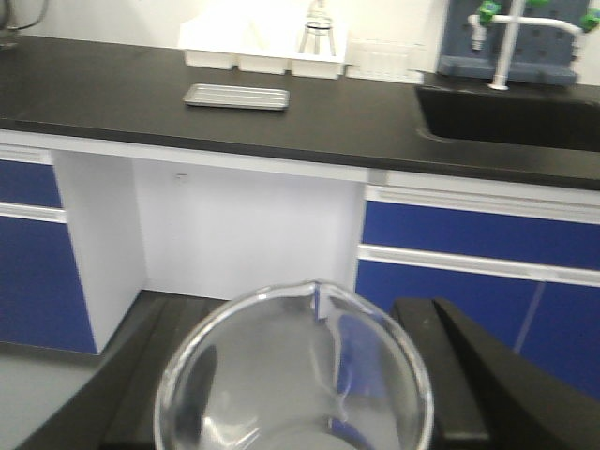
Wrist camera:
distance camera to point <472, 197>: 90.7 cm
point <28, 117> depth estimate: 97.1 cm
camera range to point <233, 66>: 141.5 cm
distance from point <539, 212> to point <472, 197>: 12.9 cm
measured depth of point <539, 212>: 90.4 cm
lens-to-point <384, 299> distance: 102.4 cm
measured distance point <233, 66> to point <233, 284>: 69.1 cm
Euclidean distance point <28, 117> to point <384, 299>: 84.7 cm
